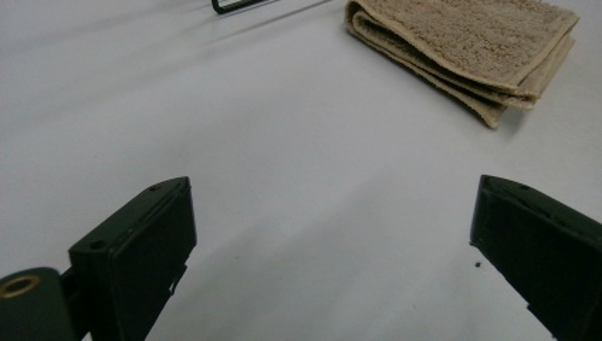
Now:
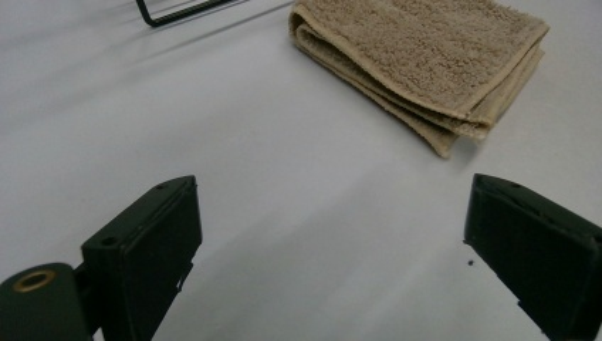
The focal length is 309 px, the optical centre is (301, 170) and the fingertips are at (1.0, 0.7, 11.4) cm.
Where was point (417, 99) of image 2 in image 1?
[470, 75]
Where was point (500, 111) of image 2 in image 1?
[541, 88]
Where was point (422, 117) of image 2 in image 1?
[472, 92]
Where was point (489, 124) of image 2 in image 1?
[535, 96]
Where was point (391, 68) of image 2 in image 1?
[443, 49]
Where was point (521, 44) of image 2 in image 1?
[555, 32]
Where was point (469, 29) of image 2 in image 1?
[505, 19]
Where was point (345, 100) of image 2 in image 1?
[399, 79]
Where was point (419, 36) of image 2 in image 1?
[463, 23]
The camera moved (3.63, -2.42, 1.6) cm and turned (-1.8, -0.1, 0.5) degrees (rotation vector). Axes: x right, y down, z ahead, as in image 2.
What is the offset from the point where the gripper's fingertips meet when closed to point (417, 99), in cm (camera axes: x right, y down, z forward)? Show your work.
Same point in image 1: (470, 75)
Lens distortion: small
Corrected for the turn = (470, 75) rotated by (1.8, 0.1, -0.5) degrees = (472, 63)
Shift in x = 472 - 417 = 55 px
Pixels from centre = 472 - 301 = 171 px
Depth = (focal length × move right - pixels from centre × move ahead) / shift = (309 × 3.63 - 171 × 1.6) / 55 = (1121.67 - 273.6) / 55 = 848.07 / 55 = 15.4 cm
Right of the camera = (x - centre x) × depth / focal length = (417 - 301) × 15.4 / 309 = 5.8 cm
Down from the camera = (y - centre y) × depth / focal length = (99 - 170) × 15.4 / 309 = -3.5 cm
Offset = (right, down, depth) - fingertips = (5.8, -3.5, 15.4) - (1.0, 0.7, 11.4) = (4.8, -4.2, 4.0) cm
Between the fingers? no
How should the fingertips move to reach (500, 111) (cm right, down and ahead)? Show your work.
Same point in image 1: (541, 88)
Lens distortion: small
Corrected for the turn = (541, 88) rotated by (1.8, 0.1, -0.5) degrees = (543, 75)
Shift in x = 543 - 500 = 43 px
Pixels from centre = 543 - 301 = 242 px
Depth = (focal length × move right - pixels from centre × move ahead) / shift = (309 × 3.63 - 242 × 1.6) / 43 = (1121.67 - 387.2) / 43 = 734.47 / 43 = 17.1 cm
Right of the camera ≈ 11.2 cm
Down from the camera ≈ -3.3 cm
Offset = (right, down, depth) - fingertips = (11.2, -3.3, 17.1) - (1.0, 0.7, 11.4) = (10.2, -4.0, 5.7) cm
Between the fingers? no
